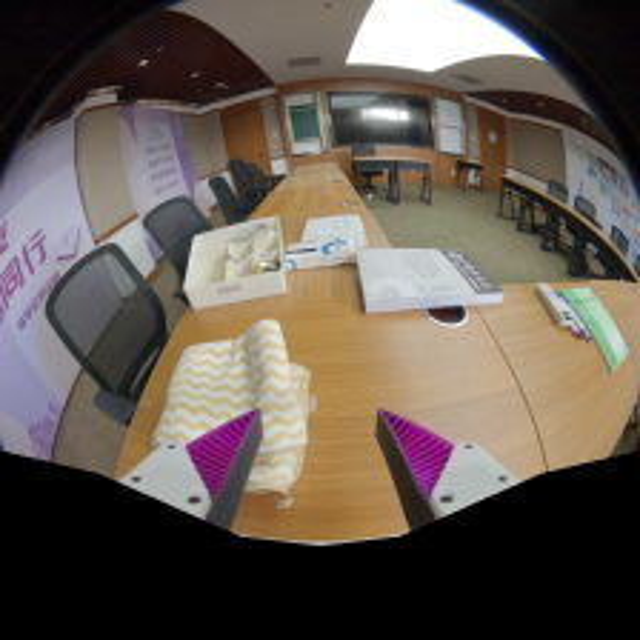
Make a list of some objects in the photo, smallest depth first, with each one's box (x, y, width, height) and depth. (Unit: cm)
1. yellow white striped cloth: [151, 320, 160, 186], 25.4 cm
2. thick white book: [357, 249, 146, 62], 45.6 cm
3. white storage box: [183, 217, 103, 92], 49.4 cm
4. black mesh office chair: [143, 197, 68, 106], 109.5 cm
5. black mesh office chair: [209, 177, 40, 49], 168.1 cm
6. black mesh office chair: [229, 160, 37, 57], 218.9 cm
7. black mesh office chair: [249, 163, 37, 28], 262.0 cm
8. black mesh office chair: [351, 143, 32, 51], 385.1 cm
9. black television screen: [329, 91, 105, 58], 387.0 cm
10. wooden door: [220, 100, 51, 74], 412.2 cm

